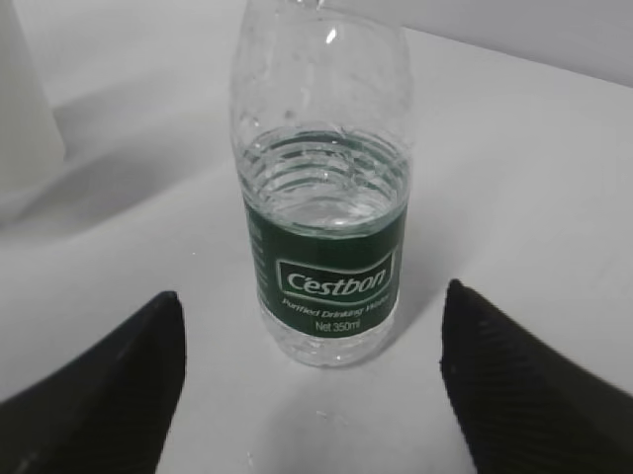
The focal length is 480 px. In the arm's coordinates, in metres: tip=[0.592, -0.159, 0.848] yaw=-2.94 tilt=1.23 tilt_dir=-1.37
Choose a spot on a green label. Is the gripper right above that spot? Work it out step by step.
Green label: at (326, 261)
Spot straight below the gripper: (309, 456)
Error right in the picture: about 0.005 m
Error up in the picture: about 0.035 m
Picture right, in the arm's axes = (cos(yaw), sin(yaw)) = (cos(-2.94), sin(-2.94)) = (-0.980, -0.200)
Picture up, in the arm's axes = (-sin(yaw), cos(yaw)) = (0.200, -0.980)
Move = error right * picture right + error up * picture up = 0.005 * (-0.980, -0.200) + 0.035 * (0.200, -0.980) = (0.002, -0.035) m
Goal = tip + move = (0.592, -0.159) + (0.002, -0.035) = (0.594, -0.194) m
Length of the move = sqrt(0.002^2 + (-0.035)^2) = 0.035 m
Lined up (within 0.02 m)? 0.035 >= 0.02, so no
